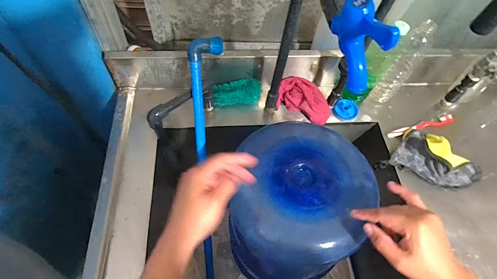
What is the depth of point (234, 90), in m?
0.646
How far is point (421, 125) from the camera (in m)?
0.647
